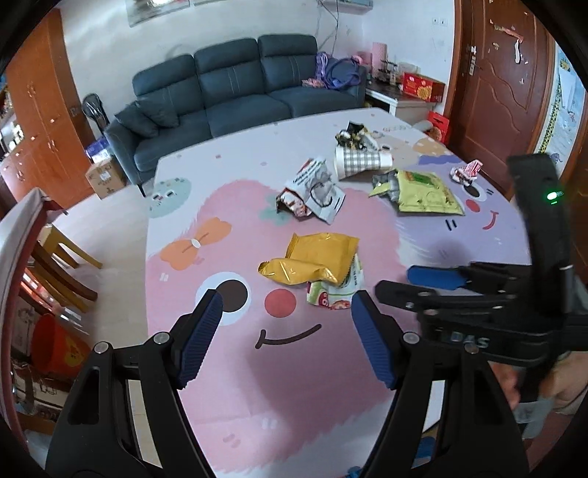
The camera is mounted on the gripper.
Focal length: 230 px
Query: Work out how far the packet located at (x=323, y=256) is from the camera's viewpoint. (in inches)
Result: 9.9 inches
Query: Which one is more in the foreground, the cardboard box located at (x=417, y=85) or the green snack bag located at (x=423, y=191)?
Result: the green snack bag
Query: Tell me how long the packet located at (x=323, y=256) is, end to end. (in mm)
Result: 92 millimetres
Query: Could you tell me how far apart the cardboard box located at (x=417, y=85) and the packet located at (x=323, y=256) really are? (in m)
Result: 2.517 metres
